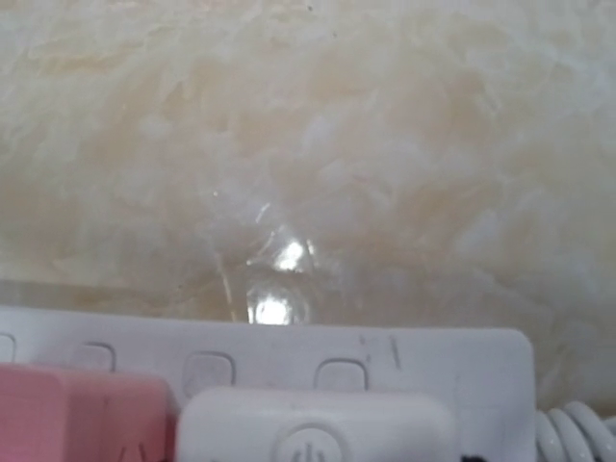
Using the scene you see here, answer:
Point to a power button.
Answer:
(309,449)

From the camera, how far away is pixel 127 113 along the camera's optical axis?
0.750 feet

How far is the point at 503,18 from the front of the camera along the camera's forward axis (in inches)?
9.01

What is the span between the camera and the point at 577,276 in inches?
7.15

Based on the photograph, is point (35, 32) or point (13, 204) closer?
point (13, 204)

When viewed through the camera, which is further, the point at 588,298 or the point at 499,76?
the point at 499,76

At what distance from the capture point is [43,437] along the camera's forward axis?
0.299 feet

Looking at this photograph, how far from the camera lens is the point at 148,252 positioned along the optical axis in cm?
20.2

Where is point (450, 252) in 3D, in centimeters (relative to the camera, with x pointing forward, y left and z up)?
(19.0, -5.9, -0.8)

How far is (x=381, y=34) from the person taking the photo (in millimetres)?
231

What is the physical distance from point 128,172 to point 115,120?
0.104 feet

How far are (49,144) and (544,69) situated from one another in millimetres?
246

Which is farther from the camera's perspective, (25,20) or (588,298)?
(25,20)

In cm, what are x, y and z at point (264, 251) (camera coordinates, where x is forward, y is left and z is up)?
(19.7, 1.6, -0.8)

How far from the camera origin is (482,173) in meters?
0.20

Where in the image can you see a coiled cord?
(577, 433)

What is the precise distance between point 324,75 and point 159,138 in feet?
0.27

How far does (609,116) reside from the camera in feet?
0.67

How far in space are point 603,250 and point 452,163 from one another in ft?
0.24
